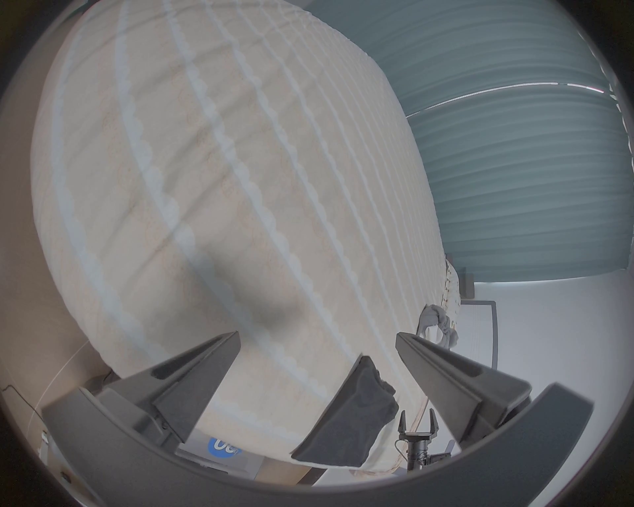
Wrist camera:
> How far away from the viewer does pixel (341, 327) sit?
about 0.243 m
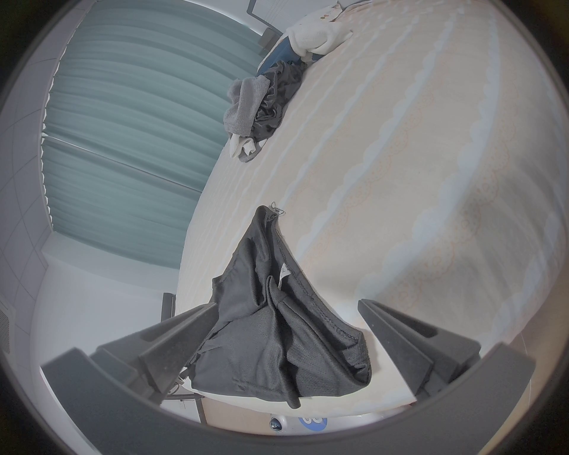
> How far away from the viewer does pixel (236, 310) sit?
about 0.200 m
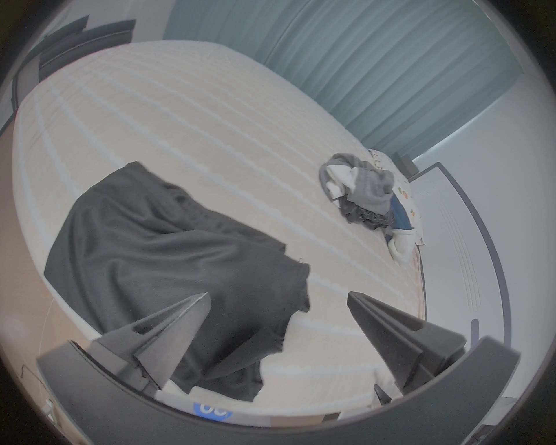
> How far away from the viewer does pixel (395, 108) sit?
about 0.906 m
